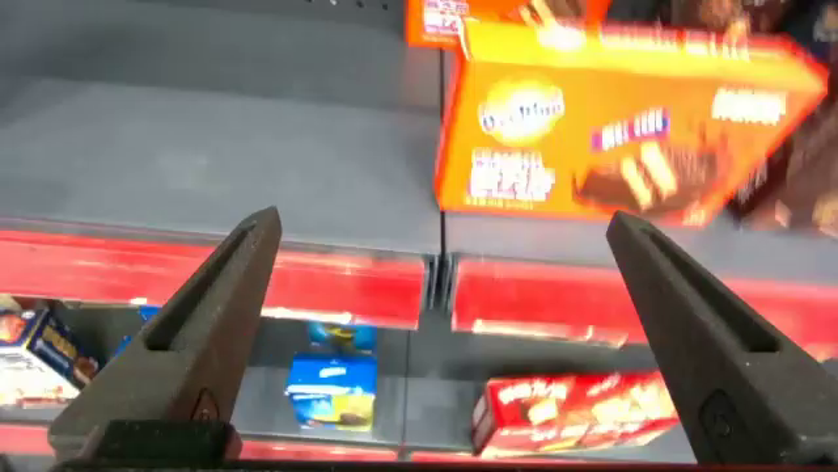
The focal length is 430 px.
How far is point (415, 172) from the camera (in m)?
0.293
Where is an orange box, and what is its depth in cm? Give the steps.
Position in the image: (612, 117)
Endpoints: (447, 112), (788, 133)
Size in pixels = sqrt((788 - 447)**2 + (133 - 112)**2) = 342 px
Real size ~ 17.6 cm
Depth = focal length * real size / size in pixels = 430 * 17.6 / 342 = 22.1 cm
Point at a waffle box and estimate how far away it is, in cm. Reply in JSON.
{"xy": [47, 369], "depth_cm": 47.7}
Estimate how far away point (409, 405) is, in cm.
58.5
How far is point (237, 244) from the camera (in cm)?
10.5
